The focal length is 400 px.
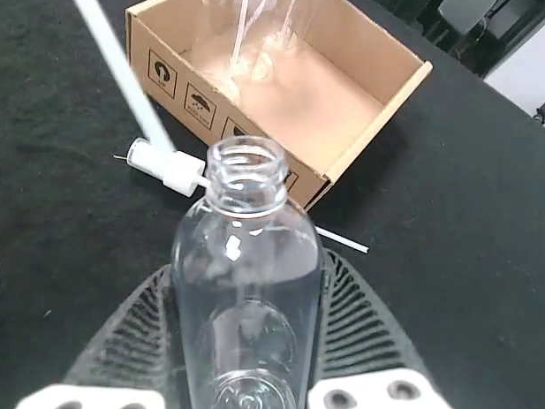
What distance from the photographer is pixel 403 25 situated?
393 millimetres

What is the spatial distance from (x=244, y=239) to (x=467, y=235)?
0.24 m

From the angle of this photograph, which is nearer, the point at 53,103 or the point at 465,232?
the point at 53,103

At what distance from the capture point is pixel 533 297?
0.29 metres

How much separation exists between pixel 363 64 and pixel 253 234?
0.26m

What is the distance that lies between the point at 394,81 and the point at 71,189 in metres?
0.24

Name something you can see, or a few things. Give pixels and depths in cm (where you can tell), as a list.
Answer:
- clear bottle [246, 217]
- box wall [177, 88]: 24.2 cm

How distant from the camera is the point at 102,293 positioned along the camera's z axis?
201 mm

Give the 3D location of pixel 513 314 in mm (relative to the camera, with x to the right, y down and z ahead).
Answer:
(163, 74, 275)

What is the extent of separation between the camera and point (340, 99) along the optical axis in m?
0.32

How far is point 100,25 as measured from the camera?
27.8cm

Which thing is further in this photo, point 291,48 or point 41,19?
point 291,48

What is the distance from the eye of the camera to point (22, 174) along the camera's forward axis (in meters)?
0.21

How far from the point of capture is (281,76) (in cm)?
30.7

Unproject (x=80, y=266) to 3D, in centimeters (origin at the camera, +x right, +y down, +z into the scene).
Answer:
(-9.8, 3.2, 20.4)

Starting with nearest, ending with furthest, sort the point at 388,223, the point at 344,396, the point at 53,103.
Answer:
the point at 344,396
the point at 53,103
the point at 388,223

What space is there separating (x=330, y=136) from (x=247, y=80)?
2.88 inches

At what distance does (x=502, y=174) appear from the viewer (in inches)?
13.28
